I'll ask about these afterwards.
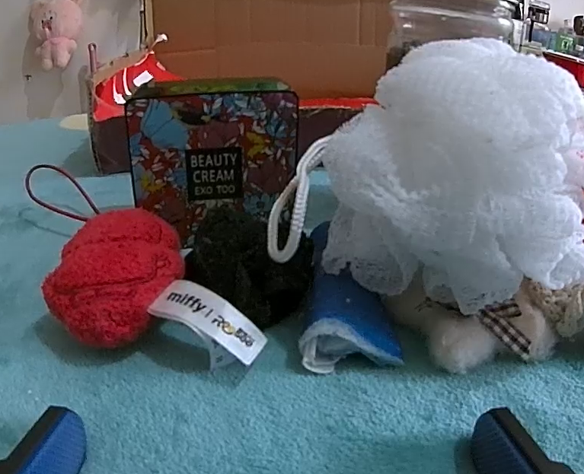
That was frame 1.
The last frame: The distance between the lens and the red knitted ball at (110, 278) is 12.7 cm.
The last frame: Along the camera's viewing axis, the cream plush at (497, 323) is 13.3 cm out.
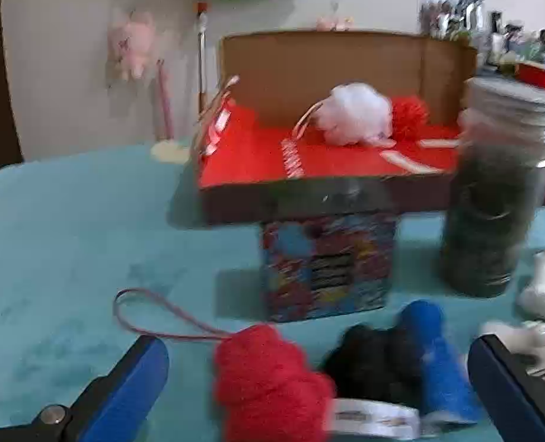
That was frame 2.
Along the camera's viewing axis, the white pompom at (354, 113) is 39.8 cm out.
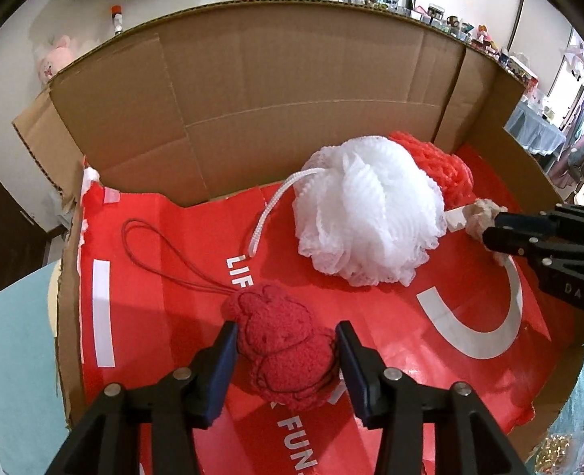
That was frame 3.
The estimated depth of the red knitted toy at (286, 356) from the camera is 9.4 cm.
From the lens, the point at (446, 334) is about 13.1 cm away.
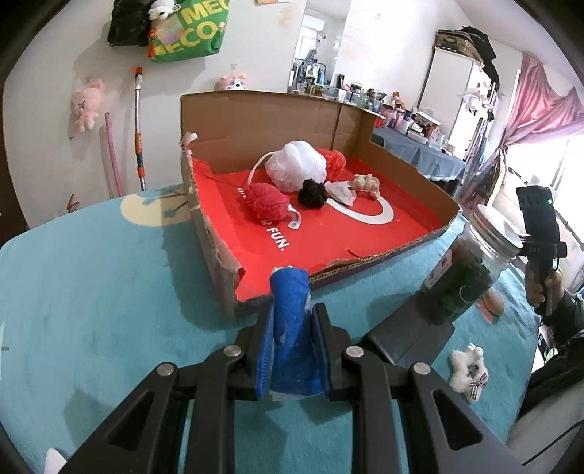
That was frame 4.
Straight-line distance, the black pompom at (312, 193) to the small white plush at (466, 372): 28.0 cm.
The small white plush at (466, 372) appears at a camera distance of 14.7 cm.
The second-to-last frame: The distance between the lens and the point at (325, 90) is 13.9 cm.
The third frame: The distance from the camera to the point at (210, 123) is 13.3 cm.
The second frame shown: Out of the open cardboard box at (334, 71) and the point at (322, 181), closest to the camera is the point at (322, 181).
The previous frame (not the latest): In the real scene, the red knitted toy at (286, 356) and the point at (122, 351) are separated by 8.3 cm, point to point.
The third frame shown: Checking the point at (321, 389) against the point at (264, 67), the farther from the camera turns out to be the point at (264, 67).
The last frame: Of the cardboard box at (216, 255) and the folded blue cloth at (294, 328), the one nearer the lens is the folded blue cloth.
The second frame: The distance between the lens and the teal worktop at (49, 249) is 27.7 cm.
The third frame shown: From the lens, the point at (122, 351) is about 9.2 cm away.
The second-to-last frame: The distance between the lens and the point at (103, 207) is 12.1 cm.
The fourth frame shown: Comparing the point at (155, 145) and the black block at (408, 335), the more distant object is the point at (155, 145).
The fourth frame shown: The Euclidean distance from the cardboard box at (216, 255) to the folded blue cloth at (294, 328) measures 6.6 cm.
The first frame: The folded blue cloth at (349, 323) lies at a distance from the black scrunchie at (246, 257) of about 3.7 cm.
